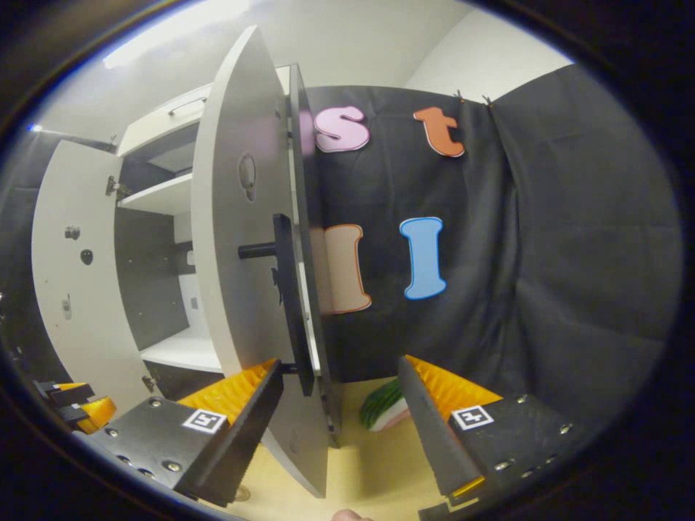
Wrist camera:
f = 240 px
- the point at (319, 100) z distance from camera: 66 centimeters
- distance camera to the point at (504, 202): 66 centimeters
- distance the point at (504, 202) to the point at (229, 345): 89 centimeters
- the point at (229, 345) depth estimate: 11 centimeters
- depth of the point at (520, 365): 63 centimeters
